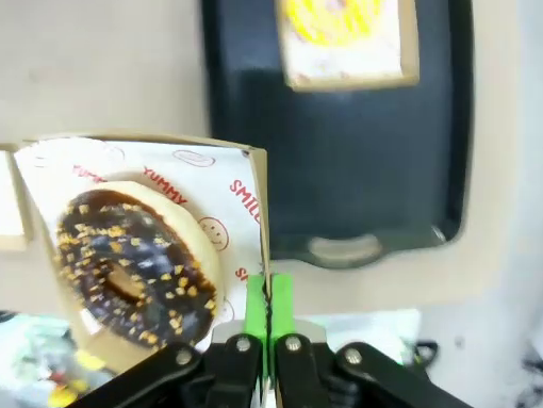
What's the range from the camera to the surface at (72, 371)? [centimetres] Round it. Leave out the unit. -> 76
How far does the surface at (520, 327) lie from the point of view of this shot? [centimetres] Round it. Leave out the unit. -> 161
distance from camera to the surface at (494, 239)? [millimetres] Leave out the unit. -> 465
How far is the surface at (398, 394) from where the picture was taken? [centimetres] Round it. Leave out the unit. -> 8
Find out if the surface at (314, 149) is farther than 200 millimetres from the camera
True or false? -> true
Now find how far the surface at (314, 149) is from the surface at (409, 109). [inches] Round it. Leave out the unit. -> 5
